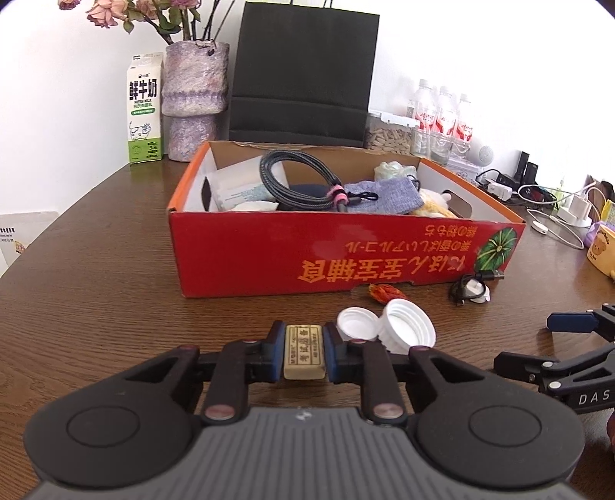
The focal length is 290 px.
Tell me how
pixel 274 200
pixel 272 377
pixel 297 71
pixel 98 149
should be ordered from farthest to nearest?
pixel 98 149 > pixel 297 71 > pixel 274 200 > pixel 272 377

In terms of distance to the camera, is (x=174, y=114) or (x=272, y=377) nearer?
(x=272, y=377)

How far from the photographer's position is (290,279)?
208mm

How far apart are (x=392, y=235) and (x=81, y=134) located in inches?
30.60

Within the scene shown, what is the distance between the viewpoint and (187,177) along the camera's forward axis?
0.213 meters

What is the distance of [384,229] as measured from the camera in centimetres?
19.7

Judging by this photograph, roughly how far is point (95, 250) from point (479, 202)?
44.2 cm

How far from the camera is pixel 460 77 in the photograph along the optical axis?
21.52 inches

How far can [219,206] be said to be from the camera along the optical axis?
30.6 centimetres

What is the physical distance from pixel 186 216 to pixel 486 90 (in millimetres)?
809

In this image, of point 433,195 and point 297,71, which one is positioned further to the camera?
point 297,71

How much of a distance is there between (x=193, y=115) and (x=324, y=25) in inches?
11.76

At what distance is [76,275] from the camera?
0.669 feet

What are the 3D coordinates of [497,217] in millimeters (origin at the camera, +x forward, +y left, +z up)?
(276, -222, 47)

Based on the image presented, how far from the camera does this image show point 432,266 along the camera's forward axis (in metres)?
0.233

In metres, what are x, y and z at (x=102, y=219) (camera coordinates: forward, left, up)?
(0.293, 0.254, 0.047)

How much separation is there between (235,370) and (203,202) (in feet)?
0.683

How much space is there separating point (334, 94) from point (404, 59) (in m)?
0.246

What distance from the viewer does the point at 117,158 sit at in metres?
0.577

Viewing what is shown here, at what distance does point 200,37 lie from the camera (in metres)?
0.385

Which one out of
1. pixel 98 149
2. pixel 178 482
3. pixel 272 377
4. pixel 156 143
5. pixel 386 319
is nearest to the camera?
pixel 178 482

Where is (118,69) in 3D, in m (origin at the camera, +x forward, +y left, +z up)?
(0.456, 0.439, 0.442)

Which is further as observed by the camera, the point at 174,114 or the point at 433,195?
the point at 174,114
